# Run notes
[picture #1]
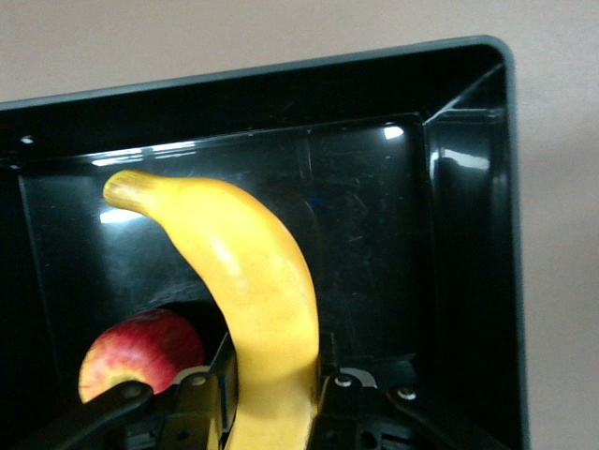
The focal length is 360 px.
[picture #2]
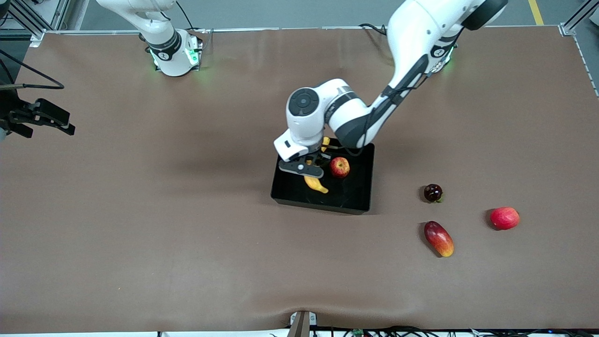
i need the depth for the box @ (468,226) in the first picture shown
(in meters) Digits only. 0.210
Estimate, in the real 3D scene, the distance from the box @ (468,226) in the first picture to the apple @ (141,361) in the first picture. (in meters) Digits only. 0.204
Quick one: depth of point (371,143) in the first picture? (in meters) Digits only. 0.249
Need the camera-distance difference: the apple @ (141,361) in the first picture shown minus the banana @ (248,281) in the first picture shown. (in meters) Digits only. 0.075
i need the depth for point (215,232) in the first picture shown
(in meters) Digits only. 0.134
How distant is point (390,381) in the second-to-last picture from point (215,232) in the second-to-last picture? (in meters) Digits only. 0.199
